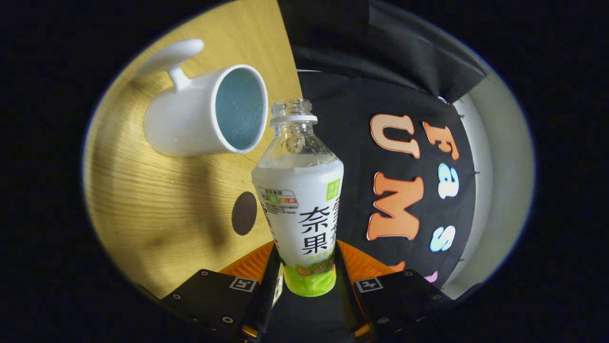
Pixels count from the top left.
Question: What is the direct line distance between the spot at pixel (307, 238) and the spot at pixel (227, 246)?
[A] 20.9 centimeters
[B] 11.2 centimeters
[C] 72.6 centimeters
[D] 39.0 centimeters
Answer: A

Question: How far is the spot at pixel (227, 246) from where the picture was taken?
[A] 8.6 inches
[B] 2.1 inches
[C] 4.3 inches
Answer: A

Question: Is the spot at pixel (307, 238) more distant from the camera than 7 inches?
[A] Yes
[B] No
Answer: B

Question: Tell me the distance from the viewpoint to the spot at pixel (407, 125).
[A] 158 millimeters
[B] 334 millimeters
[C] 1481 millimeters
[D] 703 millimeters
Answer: D

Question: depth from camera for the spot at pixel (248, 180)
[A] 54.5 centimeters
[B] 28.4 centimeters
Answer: B

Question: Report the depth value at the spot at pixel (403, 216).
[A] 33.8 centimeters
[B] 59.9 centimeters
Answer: B

